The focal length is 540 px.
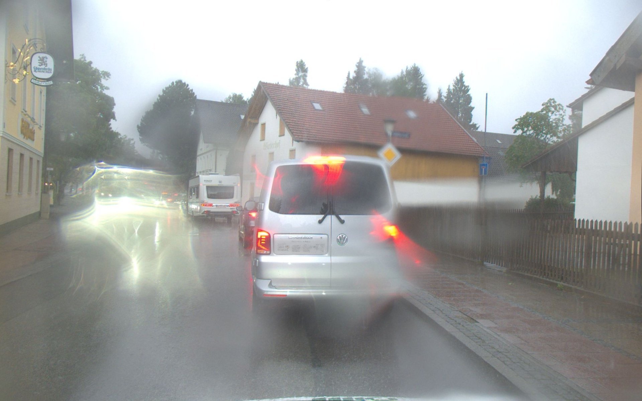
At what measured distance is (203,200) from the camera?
29296mm

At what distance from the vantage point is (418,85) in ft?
58.9

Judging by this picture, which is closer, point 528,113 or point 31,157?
point 31,157

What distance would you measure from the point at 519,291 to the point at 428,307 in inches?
82.8

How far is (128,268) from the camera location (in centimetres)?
1150

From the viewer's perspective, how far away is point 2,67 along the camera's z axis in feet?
49.8

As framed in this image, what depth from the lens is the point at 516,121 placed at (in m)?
31.2

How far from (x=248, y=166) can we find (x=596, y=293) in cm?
3833

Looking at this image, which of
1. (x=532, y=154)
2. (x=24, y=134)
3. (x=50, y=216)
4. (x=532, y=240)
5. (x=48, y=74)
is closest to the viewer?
(x=532, y=240)

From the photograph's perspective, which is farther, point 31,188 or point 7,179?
point 31,188

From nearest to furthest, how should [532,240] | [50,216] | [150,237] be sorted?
[532,240]
[50,216]
[150,237]

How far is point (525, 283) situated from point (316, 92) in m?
33.5

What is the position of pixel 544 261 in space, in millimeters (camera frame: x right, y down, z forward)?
(3797, 1064, 9405)

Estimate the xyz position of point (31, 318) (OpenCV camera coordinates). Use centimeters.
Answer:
(-373, 147, 685)

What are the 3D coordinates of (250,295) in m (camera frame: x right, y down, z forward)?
(-0.86, 1.07, 6.14)

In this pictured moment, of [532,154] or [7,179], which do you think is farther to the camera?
[532,154]

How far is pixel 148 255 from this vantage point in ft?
45.0

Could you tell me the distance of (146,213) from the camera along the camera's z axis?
36579 millimetres

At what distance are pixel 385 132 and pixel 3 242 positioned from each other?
27.3 metres

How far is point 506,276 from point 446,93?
28.9ft

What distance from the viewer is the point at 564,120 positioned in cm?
2993

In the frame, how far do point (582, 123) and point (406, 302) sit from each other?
25.3m

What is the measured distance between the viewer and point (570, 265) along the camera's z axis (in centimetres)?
858
